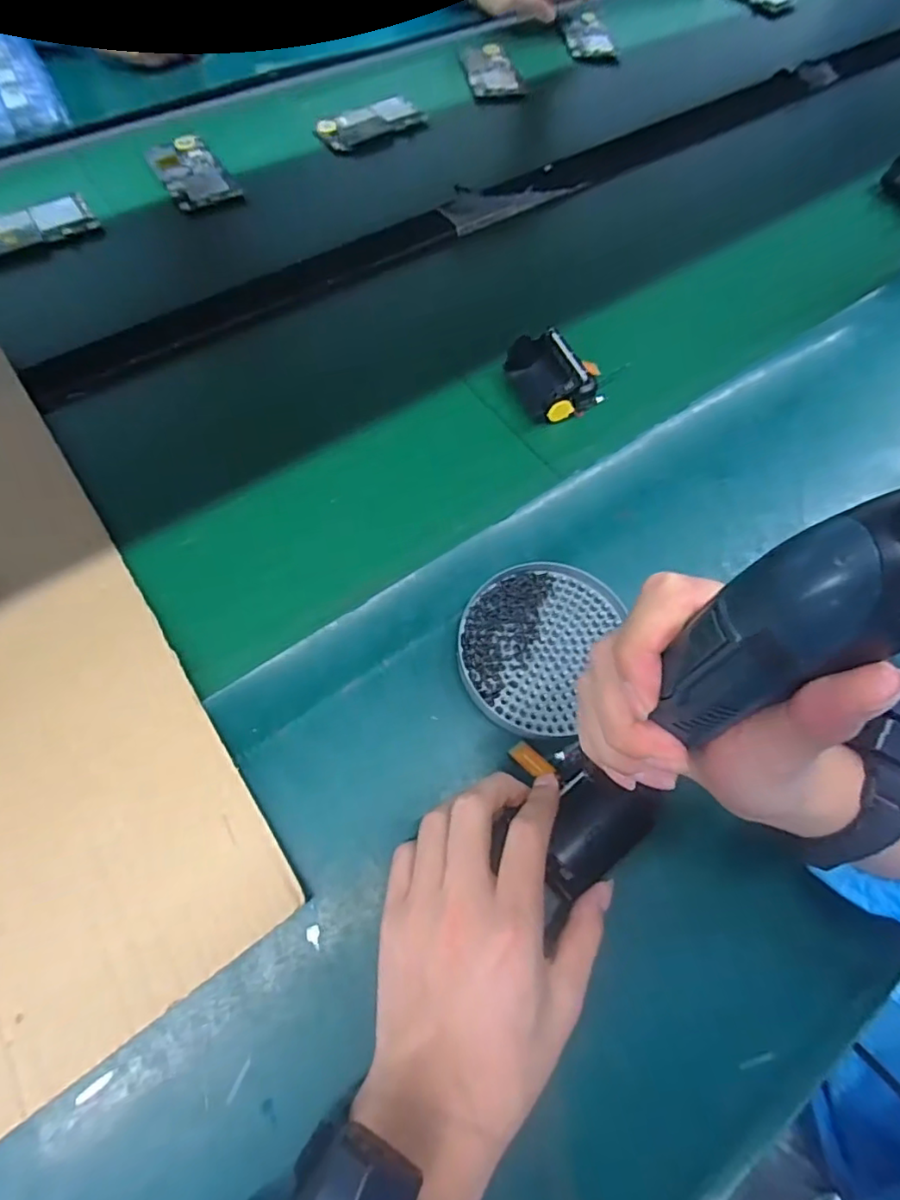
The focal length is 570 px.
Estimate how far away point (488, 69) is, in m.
0.726
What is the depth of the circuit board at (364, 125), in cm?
66.6
